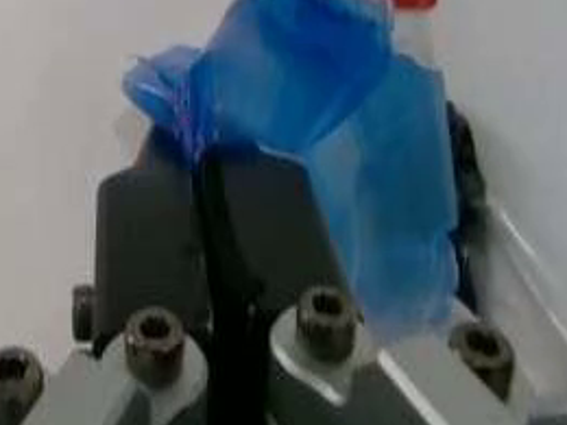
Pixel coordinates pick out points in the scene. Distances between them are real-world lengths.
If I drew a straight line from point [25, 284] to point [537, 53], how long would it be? About 45.9 centimeters
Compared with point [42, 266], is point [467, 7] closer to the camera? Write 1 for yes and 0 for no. 1
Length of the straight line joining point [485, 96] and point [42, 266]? About 40.0 centimeters
